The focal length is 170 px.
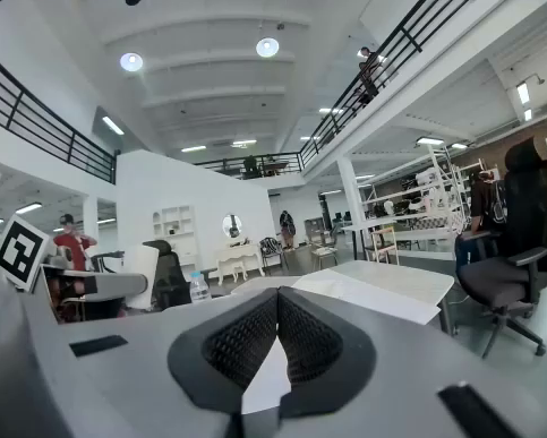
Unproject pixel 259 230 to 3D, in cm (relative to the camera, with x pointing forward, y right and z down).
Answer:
(414.9, -33.0, 28.0)

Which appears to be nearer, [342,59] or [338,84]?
[342,59]

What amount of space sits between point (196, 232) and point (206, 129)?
16.073 feet

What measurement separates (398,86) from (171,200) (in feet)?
16.28

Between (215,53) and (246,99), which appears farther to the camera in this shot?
(246,99)

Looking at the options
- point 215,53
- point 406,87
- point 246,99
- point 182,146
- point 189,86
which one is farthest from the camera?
point 182,146

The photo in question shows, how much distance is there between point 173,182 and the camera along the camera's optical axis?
3.73m

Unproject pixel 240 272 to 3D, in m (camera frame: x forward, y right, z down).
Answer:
(3.900, -0.762, 1.243)

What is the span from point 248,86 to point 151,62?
3205 millimetres

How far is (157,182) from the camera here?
3641 millimetres

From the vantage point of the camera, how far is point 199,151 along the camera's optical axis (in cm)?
748.4

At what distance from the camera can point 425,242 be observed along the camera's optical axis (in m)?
3.18

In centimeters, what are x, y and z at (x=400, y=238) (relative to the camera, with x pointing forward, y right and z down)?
(270.6, 232.7, 40.3)

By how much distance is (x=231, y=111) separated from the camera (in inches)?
225.78

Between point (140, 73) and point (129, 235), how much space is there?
457.0 cm

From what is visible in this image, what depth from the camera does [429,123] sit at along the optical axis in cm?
272.6

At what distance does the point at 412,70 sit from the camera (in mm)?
1407

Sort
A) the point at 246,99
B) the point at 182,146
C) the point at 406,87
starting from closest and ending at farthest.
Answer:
the point at 406,87 → the point at 246,99 → the point at 182,146

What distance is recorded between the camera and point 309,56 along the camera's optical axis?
3.61 metres

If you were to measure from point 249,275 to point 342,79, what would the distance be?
6763 millimetres

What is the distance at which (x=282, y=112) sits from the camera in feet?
20.72

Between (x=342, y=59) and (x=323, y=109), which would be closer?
(x=342, y=59)

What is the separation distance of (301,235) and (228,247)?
3.52m
